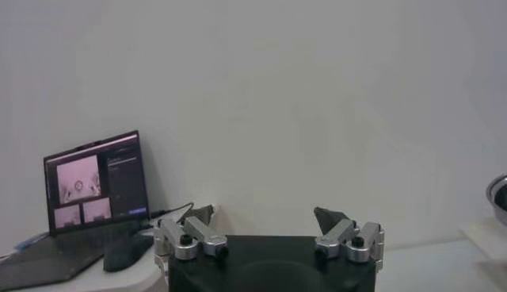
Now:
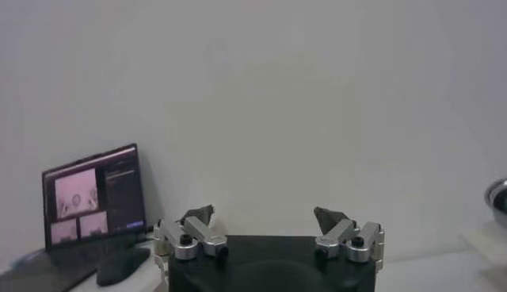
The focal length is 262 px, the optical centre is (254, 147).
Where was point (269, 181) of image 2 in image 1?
[271, 170]
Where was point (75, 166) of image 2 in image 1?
[77, 152]
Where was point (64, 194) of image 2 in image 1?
[66, 180]
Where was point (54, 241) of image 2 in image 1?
[58, 226]
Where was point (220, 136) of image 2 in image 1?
[223, 124]
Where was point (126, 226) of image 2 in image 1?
[129, 212]
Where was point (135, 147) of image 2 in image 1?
[136, 135]
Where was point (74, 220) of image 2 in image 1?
[77, 205]
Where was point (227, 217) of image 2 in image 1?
[231, 206]
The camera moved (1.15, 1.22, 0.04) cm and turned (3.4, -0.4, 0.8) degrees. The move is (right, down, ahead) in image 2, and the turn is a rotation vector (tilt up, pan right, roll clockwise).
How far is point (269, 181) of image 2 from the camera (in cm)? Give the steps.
Match in image 1: (271, 170)
Lens distortion: small
Without the rotation = (271, 170) rotated by (-3.4, 0.4, -0.8) degrees = (273, 186)
Shift in y = 186 - 181 = 5 px, too small to triangulate
Estimated depth ≈ 68.6 cm
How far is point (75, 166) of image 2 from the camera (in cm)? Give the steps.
Match in image 1: (77, 152)
Lens distortion: small
Without the rotation = (77, 152) rotated by (-3.4, 0.4, -0.8) degrees = (79, 170)
Shift in x = 79 - 75 = 4 px, too small to triangulate
Estimated depth ≈ 79.8 cm
